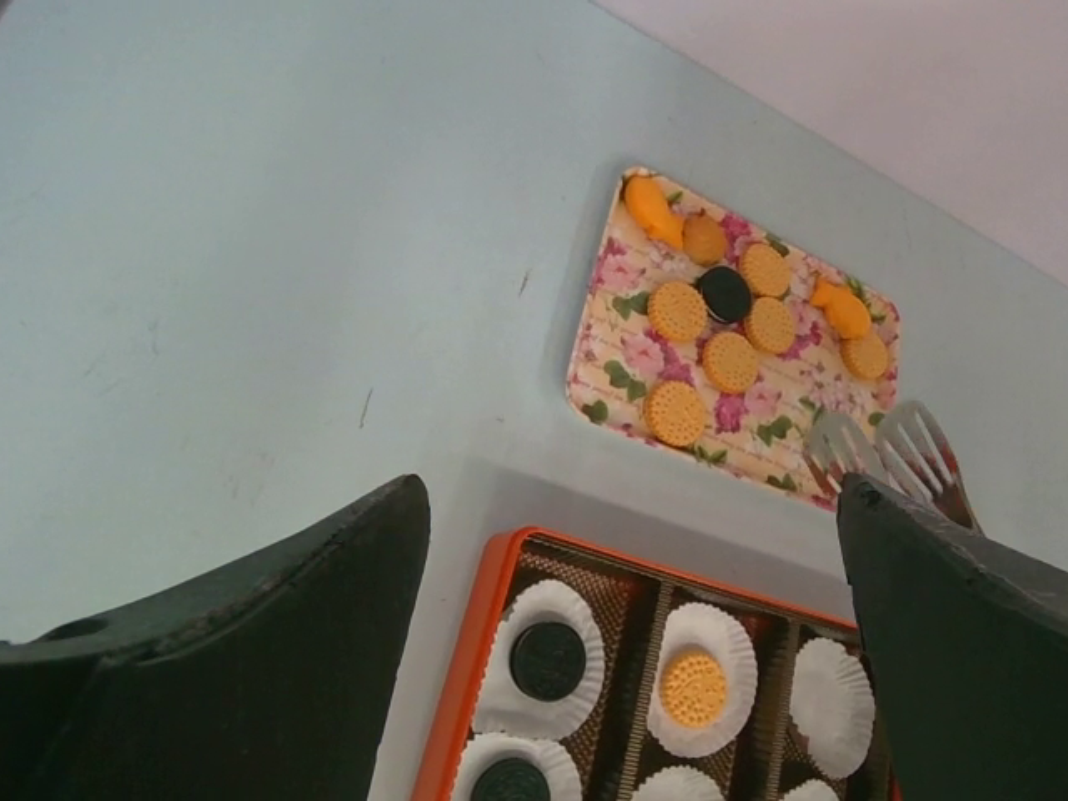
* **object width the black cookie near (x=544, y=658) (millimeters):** 48
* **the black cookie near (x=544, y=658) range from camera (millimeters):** 436
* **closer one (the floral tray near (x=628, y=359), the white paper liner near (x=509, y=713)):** white paper liner
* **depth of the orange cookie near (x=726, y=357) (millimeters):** 555
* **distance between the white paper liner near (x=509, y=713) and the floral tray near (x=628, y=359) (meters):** 0.247
